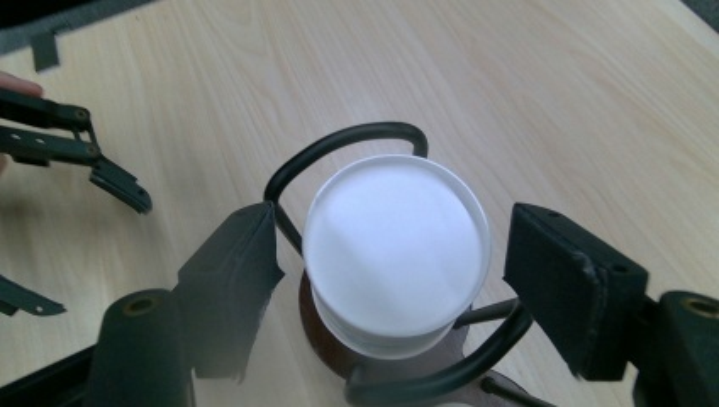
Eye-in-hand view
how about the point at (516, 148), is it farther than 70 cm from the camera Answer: No
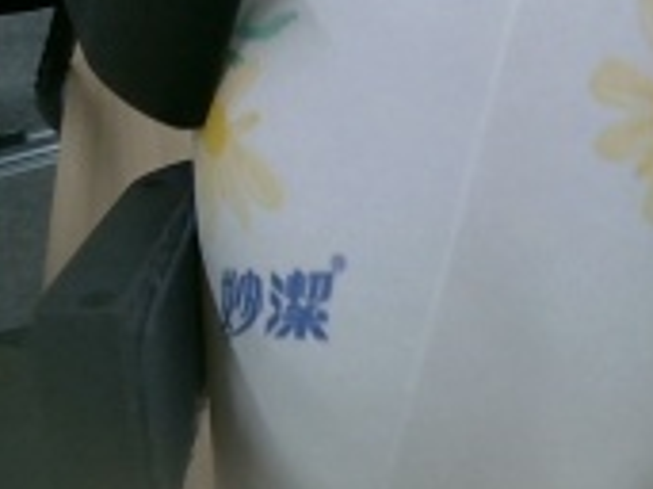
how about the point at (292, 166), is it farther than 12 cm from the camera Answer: No
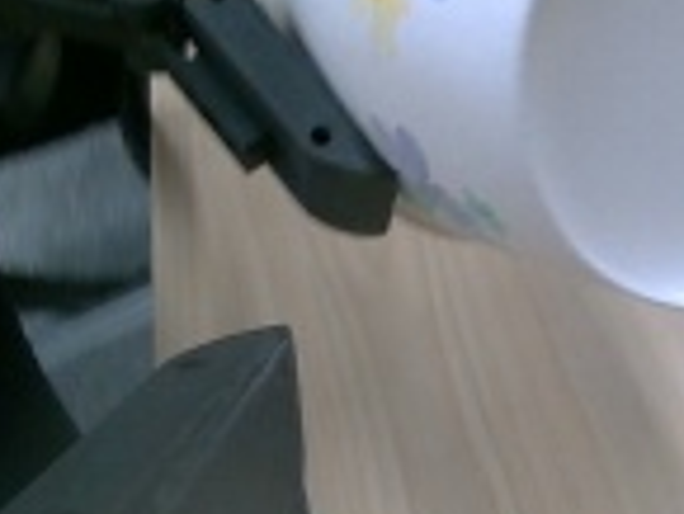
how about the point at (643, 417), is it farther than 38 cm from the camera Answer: No
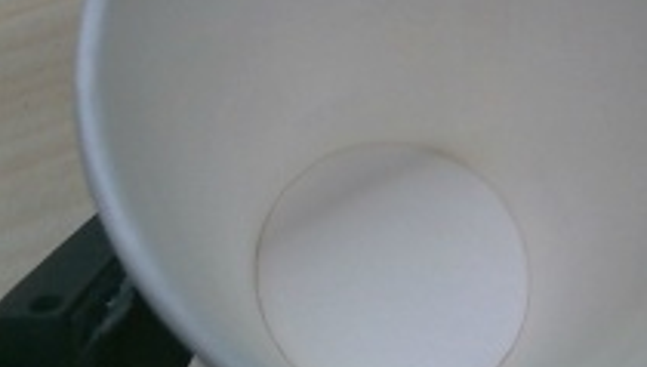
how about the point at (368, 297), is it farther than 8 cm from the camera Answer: Yes
